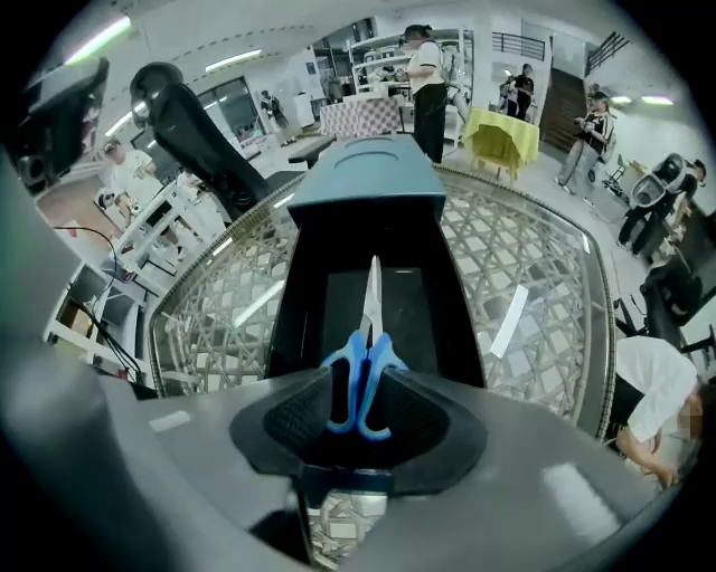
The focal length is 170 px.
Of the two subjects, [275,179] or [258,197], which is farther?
[275,179]

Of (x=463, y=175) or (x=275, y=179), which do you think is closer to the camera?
(x=463, y=175)

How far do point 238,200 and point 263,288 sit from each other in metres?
0.582

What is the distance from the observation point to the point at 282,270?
22.1 centimetres

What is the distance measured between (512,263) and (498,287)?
5.1cm

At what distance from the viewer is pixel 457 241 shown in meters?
0.200

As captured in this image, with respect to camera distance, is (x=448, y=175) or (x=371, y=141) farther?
(x=448, y=175)

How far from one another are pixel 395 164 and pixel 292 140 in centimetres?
570.8

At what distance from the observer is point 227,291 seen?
21.7 cm

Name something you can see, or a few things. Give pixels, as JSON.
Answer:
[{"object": "box", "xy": [318, 301]}]

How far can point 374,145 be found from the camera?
21.2 cm

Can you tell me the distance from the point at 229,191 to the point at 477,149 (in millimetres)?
2072

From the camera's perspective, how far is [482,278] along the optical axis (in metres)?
0.167

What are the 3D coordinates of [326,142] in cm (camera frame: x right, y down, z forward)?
(-12.1, -56.6, 53.9)

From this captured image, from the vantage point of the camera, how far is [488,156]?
1169 mm

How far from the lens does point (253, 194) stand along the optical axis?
1.690ft

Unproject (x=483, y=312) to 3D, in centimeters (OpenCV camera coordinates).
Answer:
(13.1, 2.7, 14.9)

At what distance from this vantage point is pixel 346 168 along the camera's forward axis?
18.0cm
